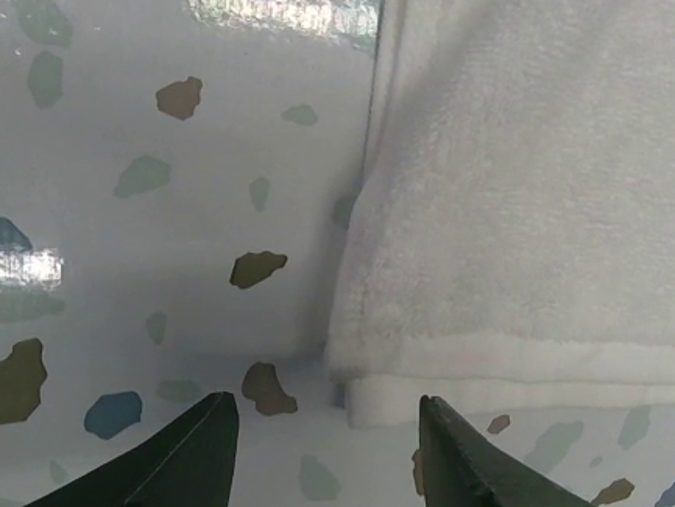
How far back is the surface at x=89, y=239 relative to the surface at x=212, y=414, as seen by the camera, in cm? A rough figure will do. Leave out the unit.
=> 2
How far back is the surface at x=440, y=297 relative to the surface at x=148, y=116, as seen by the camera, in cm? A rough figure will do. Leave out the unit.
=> 3
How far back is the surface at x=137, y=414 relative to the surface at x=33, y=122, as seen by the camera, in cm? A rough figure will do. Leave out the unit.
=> 2
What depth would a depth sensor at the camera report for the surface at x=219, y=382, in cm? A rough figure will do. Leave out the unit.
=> 16
